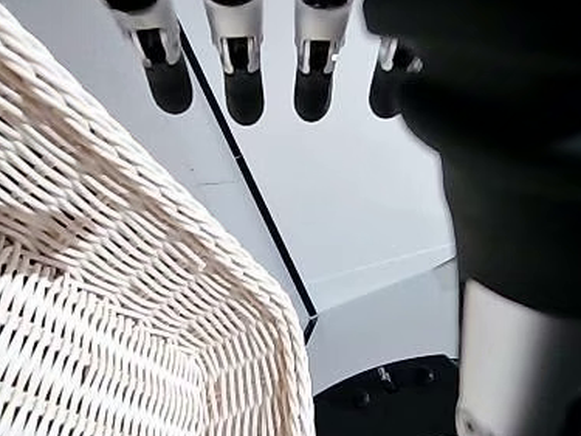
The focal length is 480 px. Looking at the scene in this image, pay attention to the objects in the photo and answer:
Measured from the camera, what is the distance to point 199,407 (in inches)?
11.47

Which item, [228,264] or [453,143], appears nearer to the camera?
[453,143]

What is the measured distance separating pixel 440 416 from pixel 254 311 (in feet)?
0.568

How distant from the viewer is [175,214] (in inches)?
9.25

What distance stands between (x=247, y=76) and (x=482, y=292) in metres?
0.128

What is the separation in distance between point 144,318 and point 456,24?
0.852 ft

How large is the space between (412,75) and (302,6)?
0.088m

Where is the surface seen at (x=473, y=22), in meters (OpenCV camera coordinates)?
(0.018, -0.020, 0.052)

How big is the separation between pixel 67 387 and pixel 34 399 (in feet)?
0.059

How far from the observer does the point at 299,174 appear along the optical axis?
5.048 ft

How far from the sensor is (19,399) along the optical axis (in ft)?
0.667

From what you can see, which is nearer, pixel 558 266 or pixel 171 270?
pixel 558 266

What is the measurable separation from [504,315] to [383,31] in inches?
1.56

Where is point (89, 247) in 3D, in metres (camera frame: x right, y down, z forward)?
(-0.102, 0.015, 0.239)

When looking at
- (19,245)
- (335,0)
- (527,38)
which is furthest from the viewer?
(19,245)

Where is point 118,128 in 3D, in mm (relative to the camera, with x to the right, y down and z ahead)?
(-70, -36, 194)

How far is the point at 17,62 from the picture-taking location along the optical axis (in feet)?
0.504

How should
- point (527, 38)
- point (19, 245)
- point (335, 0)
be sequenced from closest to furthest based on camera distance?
point (527, 38)
point (335, 0)
point (19, 245)

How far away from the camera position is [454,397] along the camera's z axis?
1.243 ft

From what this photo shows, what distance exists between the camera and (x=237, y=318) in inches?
11.83

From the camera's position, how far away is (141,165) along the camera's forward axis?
8.24 inches

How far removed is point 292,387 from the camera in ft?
0.950

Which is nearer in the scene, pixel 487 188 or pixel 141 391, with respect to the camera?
pixel 487 188
